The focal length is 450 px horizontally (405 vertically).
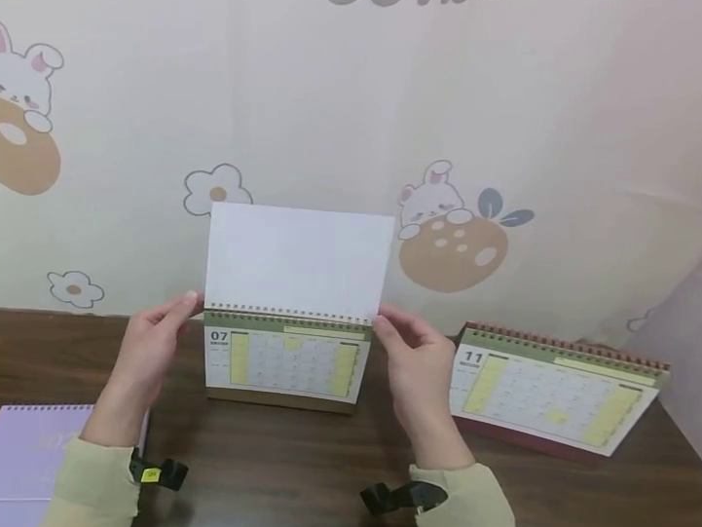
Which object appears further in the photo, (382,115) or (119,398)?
(382,115)

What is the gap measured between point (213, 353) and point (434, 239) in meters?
0.33

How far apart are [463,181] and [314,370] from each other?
0.984 ft

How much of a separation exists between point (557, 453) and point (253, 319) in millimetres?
395

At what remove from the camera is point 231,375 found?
1.773 feet

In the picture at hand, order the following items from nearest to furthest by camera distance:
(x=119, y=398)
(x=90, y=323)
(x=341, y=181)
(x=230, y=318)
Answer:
(x=119, y=398), (x=230, y=318), (x=341, y=181), (x=90, y=323)

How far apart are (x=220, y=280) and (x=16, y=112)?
29.6 centimetres

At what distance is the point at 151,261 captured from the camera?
593 millimetres

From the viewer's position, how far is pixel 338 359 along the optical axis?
0.53 meters

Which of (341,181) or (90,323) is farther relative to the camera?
(90,323)

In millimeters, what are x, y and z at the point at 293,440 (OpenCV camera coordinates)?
(-67, 241, 543)

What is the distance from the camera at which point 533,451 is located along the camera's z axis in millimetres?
588

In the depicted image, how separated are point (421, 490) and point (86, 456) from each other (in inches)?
11.70

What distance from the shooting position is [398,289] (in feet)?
2.27

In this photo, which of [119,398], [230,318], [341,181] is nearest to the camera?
[119,398]

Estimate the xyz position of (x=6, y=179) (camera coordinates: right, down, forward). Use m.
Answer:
(-0.426, -0.122, 0.501)

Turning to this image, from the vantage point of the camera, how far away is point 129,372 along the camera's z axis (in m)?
0.38

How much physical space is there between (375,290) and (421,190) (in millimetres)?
170

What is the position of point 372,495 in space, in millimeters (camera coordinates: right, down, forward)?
(22, 247, 435)

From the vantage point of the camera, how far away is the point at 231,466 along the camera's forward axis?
499 millimetres

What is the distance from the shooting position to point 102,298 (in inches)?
24.88

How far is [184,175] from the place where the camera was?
531mm
